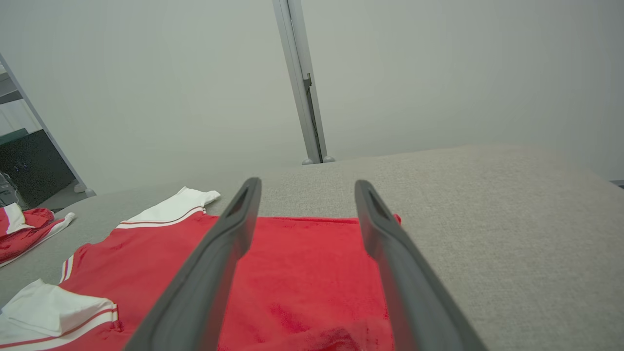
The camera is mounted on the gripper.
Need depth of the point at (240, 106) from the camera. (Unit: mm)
729 mm
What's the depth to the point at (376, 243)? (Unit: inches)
3.2 in
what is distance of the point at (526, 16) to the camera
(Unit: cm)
52.3 cm
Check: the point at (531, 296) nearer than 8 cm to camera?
nope
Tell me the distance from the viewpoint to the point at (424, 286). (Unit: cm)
6.2 cm
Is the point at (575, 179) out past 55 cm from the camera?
nope
